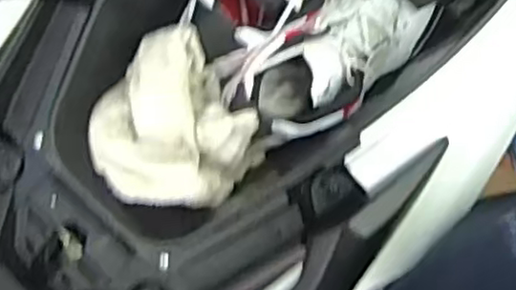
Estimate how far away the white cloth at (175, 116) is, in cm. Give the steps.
Endpoints: (179, 23), (178, 206)
Physical size ≈ 17.7 cm
Apparent size = √((179 - 178)² + (206 - 23)²) = 183 px
Focal length ≈ 680 px
Distance = focal length × physical size / apparent size = 680 × 17.7 / 183 = 65.8 cm
